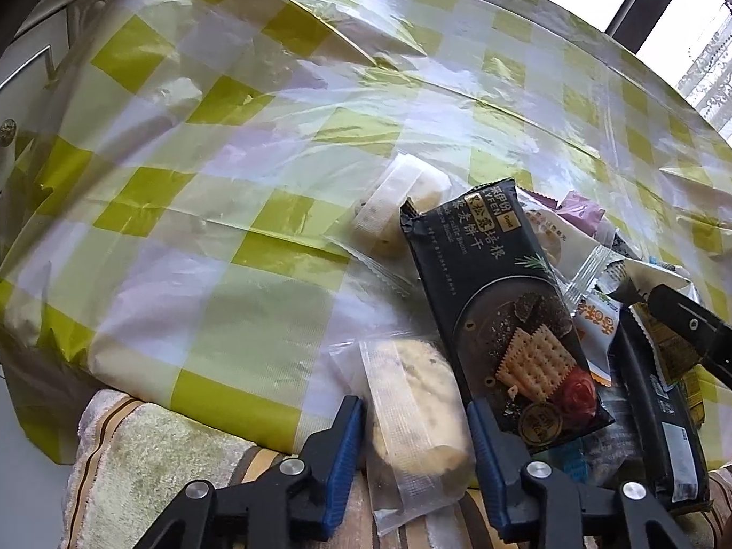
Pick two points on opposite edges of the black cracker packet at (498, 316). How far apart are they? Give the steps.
Actual size: about 5.1 cm
Endpoints: (442, 339), (559, 292)
Size in the image = sqrt((559 - 442)^2 + (339 - 292)^2) = 126 px
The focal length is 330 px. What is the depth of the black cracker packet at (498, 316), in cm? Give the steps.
Distance = focal length * actual size / size in the image = 330 * 5.1 / 126 = 13.4 cm
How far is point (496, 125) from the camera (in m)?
0.27
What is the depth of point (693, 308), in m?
0.12
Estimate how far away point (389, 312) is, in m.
0.15
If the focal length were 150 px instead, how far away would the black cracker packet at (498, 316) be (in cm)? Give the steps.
Distance = focal length * actual size / size in the image = 150 * 5.1 / 126 = 6.1 cm
